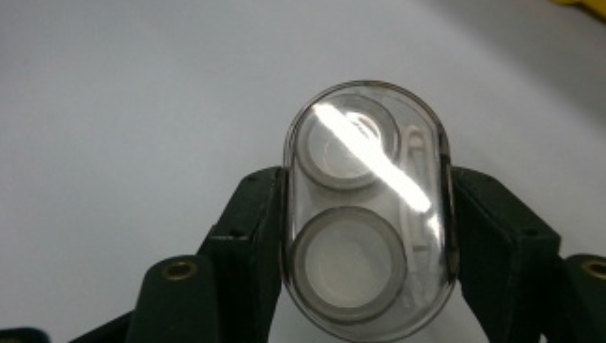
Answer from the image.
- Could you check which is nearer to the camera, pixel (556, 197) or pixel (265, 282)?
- Should be pixel (265, 282).
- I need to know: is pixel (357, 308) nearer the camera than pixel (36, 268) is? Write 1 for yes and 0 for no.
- 1
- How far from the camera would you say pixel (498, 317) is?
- Around 0.071 meters.
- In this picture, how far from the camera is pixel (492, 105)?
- 0.170 meters.
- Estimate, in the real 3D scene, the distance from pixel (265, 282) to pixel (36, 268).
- Around 0.117 meters.
